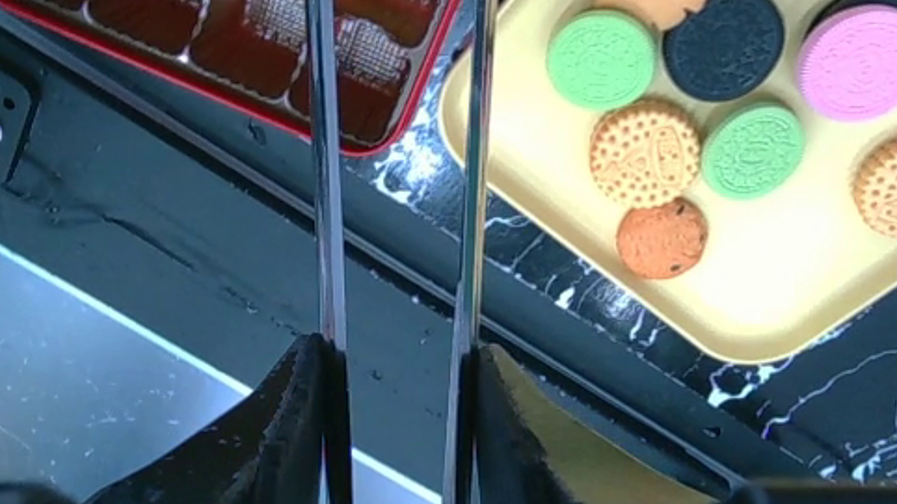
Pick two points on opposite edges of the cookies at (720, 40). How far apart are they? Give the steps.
Actual size ≈ 4.0 cm
Edge pixels: (692, 13), (762, 80)
Size in the image = sqrt((762 - 692)^2 + (80 - 13)^2) = 97 px
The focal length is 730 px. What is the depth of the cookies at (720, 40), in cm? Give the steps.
Depth = focal length * actual size / size in the image = 730 * 4.0 / 97 = 30.1 cm
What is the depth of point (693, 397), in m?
0.415
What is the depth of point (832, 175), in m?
0.318
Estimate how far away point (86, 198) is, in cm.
39.0
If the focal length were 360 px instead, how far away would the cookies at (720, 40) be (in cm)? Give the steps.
Depth = focal length * actual size / size in the image = 360 * 4.0 / 97 = 14.8 cm
